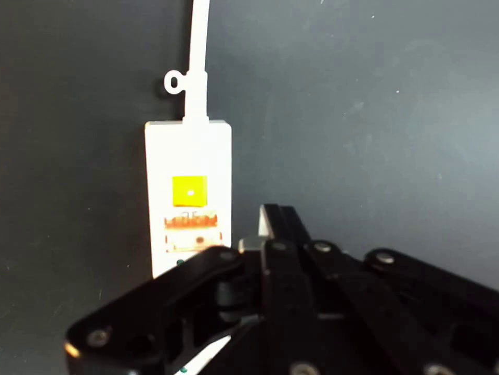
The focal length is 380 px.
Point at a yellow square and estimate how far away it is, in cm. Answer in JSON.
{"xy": [189, 185], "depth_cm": 22.6}
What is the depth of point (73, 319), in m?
0.277
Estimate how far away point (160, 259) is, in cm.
24.3
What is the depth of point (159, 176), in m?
0.223
